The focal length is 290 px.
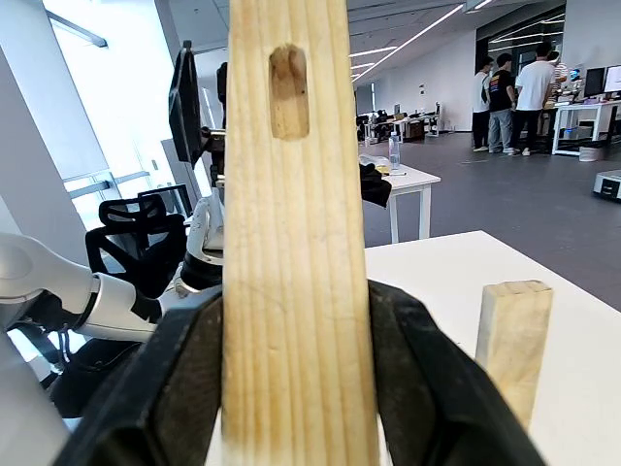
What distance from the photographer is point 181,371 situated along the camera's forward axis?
2.37 inches

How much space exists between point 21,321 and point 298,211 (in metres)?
0.341

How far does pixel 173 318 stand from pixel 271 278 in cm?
2.6

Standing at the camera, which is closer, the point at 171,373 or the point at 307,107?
the point at 171,373

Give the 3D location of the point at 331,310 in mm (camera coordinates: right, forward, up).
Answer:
(7, 80, -14)

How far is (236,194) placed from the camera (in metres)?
0.086

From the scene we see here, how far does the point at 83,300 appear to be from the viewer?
1.043ft

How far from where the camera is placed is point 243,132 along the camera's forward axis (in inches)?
3.54

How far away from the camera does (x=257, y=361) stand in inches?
3.16

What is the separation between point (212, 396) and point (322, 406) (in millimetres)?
28

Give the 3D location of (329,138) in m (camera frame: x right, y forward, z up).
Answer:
(0.007, 0.088, 0.036)

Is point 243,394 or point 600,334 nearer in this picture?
point 243,394

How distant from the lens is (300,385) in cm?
7.9

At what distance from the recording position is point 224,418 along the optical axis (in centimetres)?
7.7

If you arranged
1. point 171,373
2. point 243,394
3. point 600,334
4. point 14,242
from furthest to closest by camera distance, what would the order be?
point 600,334
point 14,242
point 243,394
point 171,373

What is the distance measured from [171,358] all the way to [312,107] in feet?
0.255

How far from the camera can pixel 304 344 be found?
8.1 centimetres

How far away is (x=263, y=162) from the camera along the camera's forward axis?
0.285ft

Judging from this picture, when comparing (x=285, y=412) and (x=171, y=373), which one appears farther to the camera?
(x=285, y=412)

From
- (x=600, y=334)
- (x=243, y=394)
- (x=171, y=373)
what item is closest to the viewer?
(x=171, y=373)

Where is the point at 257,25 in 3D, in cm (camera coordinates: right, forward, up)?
(-1.5, 9.1, 7.2)

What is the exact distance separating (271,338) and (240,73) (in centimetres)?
8.1
